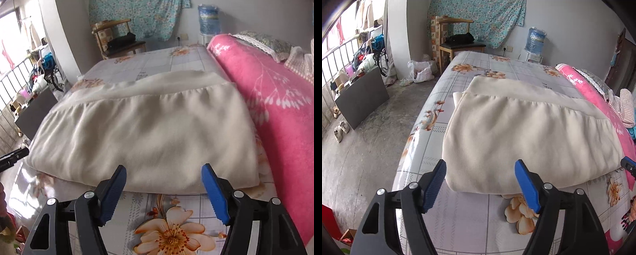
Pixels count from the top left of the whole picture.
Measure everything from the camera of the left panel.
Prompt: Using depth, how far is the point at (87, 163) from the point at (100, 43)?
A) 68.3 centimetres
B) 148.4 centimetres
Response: B

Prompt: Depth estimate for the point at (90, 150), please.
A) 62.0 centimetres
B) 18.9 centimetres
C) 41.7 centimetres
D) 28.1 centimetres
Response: B

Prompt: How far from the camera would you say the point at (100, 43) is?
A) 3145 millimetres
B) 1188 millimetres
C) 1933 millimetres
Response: B

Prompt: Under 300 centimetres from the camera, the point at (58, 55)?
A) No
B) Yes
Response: B

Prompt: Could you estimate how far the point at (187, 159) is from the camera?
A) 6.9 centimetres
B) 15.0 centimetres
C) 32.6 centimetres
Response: B

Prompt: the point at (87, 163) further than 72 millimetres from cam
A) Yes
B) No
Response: A

